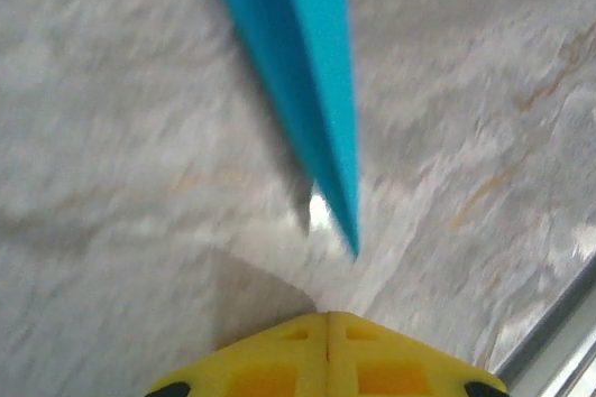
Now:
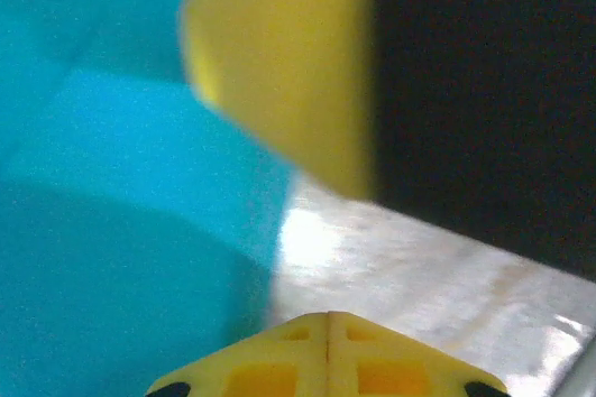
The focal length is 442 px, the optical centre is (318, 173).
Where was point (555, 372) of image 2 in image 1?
out of view
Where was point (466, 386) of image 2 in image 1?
on the gripper
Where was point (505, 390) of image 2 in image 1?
on the gripper
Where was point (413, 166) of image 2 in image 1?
moved
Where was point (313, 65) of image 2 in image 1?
out of view
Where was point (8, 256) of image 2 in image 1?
out of view
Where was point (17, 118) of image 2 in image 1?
out of view
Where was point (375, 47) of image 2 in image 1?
out of view
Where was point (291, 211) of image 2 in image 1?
out of view
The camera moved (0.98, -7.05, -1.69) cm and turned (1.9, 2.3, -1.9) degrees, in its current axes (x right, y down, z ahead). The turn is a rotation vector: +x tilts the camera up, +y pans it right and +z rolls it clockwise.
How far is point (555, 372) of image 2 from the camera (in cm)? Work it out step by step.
Same point in image 1: out of view, so can't triangulate
Depth by eye ~ 20.5 cm
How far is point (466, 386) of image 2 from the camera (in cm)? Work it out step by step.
Same point in image 1: it moves with the camera, so can't triangulate
Depth by eye ~ 6.2 cm
